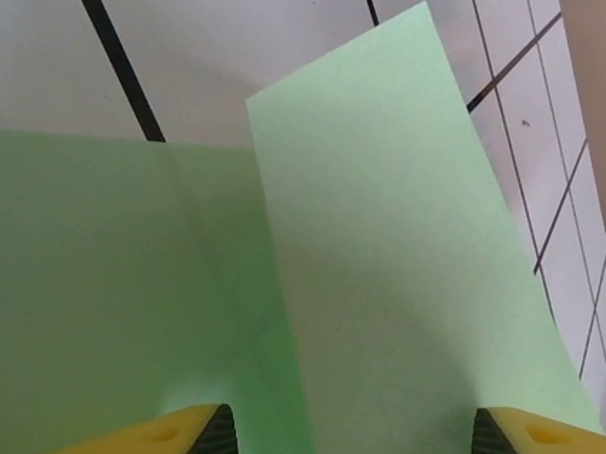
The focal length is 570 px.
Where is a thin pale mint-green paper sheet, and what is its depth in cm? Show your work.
Position in the image: (423, 323)
Endpoints: (297, 348), (525, 253)
Apparent size = sqrt((525 - 297)**2 + (348 - 253)**2) = 247 px
Real size ~ 4.2 cm
Distance = focal length * real size / apparent size = 570 * 4.2 / 247 = 9.7 cm
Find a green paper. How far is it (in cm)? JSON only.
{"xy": [86, 283], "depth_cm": 9.2}
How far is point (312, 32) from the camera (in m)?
0.15
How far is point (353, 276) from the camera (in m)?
0.09
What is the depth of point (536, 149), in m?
0.33
